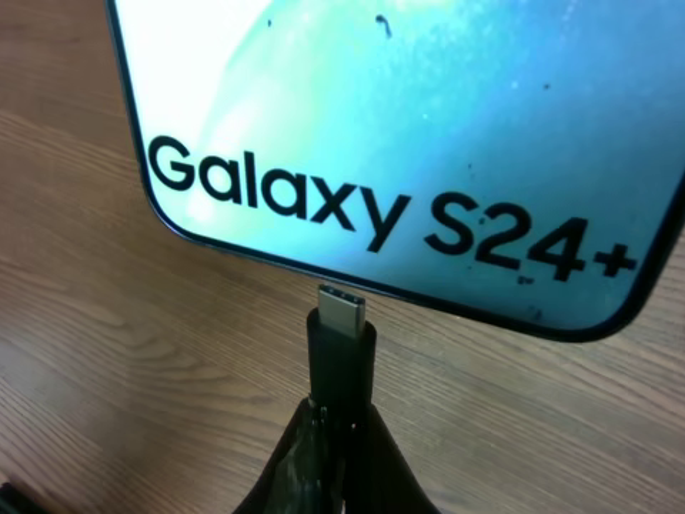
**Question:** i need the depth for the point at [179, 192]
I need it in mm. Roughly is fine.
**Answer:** ~73 mm

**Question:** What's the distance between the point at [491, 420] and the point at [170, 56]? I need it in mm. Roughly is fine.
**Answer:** ~365 mm

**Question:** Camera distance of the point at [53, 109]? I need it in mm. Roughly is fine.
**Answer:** ~580 mm

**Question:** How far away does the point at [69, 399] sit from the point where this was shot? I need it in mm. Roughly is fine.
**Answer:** ~488 mm

